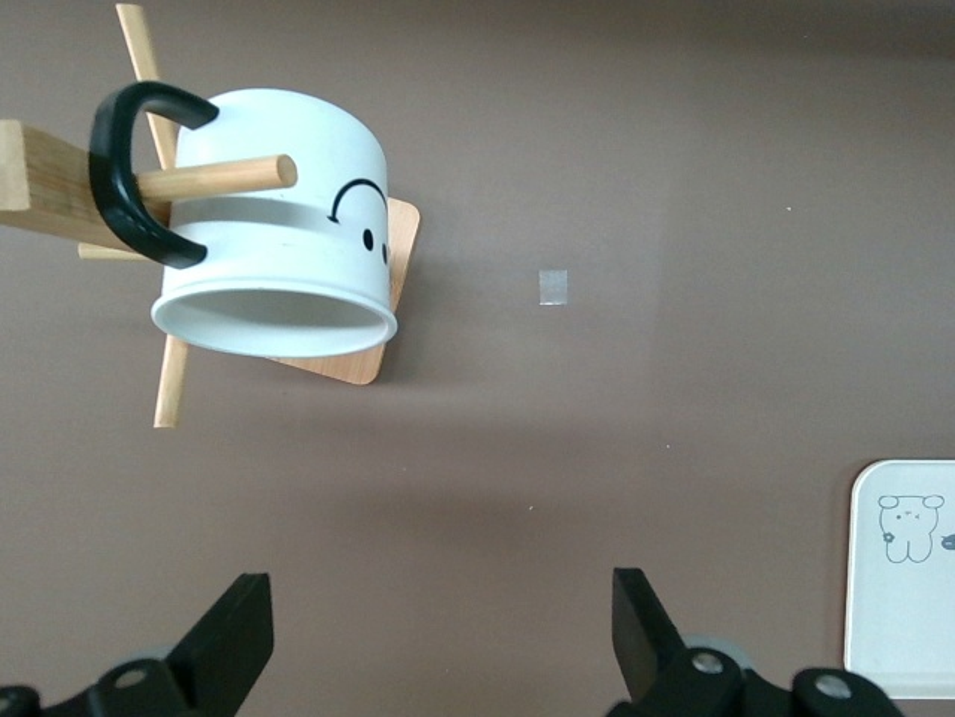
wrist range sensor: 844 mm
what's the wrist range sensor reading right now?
844 mm
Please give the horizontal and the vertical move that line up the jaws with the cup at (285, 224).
left by 0.061 m, then up by 0.108 m
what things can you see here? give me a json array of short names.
["white mug with a black handle", "wooden rack with pegs", "white tray with a cartoon animal drawing", "small clear square on the surface", "black gripper fingers"]
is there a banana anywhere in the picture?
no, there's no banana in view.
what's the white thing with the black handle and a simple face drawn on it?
it's a mug hanging on a wooden peg.
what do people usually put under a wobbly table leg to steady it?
a folded bit of paper or card
